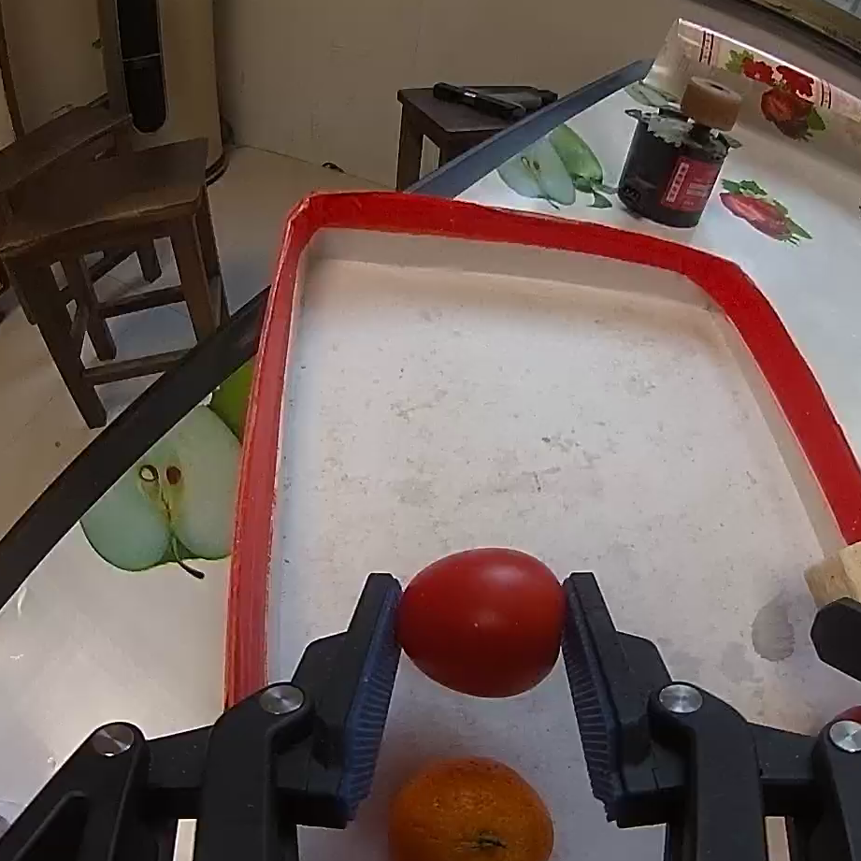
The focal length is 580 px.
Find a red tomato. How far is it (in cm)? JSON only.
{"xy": [484, 614], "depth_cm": 10.4}
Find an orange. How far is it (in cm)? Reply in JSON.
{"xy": [468, 830], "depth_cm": 9.4}
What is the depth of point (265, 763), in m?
0.063
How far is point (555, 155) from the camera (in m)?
0.318
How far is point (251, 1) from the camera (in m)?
1.328
